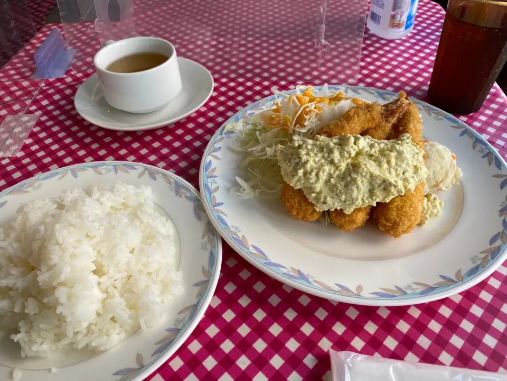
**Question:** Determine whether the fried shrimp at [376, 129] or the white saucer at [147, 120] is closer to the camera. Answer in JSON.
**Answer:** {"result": "fried shrimp"}

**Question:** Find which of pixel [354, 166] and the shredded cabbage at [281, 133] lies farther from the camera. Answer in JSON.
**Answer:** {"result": "shredded cabbage at [281, 133]"}

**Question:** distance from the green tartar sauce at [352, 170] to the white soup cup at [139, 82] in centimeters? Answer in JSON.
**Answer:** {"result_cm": 23.4}

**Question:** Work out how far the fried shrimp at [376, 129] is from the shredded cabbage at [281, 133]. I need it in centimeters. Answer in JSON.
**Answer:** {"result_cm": 9.7}

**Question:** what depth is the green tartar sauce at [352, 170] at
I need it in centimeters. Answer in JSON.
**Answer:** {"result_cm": 43.2}

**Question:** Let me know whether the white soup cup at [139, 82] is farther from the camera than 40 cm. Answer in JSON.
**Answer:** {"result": true}

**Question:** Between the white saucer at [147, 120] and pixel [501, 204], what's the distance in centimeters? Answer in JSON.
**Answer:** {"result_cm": 34.9}

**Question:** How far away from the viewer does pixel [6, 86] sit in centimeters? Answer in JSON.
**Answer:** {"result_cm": 63.7}

